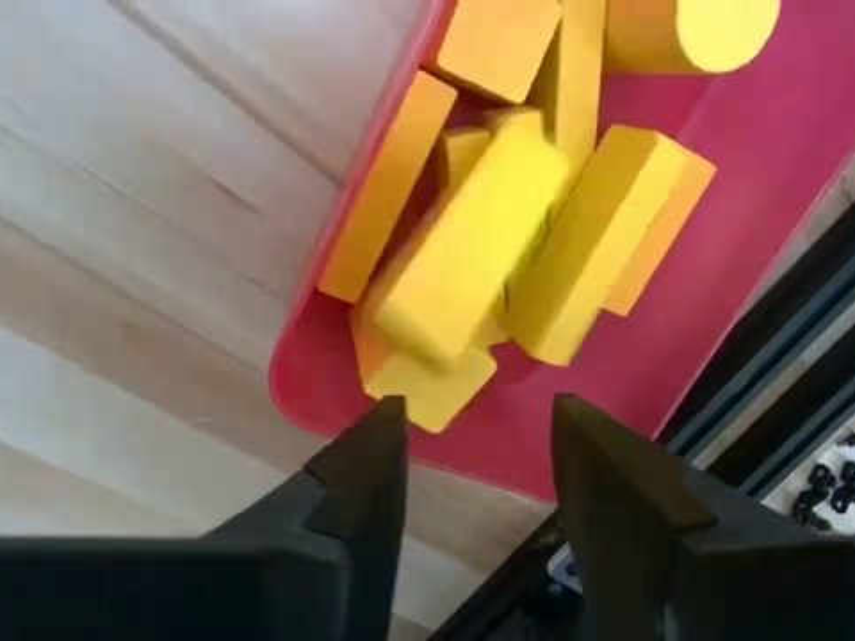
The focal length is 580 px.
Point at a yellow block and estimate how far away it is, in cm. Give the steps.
Location: (408, 139)
Endpoints: (335, 295), (438, 80)
Span in the image = √((438 − 335)² + (295 − 80)²) = 238 px
Physical span ≈ 7.4 cm
Distance from the camera = focal length × physical span ÷ span in the image = 580 × 7.4 ÷ 238 = 18.0 cm
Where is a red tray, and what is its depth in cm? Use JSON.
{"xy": [777, 118], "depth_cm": 19.2}
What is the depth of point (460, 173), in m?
0.178
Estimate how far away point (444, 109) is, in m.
0.175
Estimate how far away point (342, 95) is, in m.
0.194
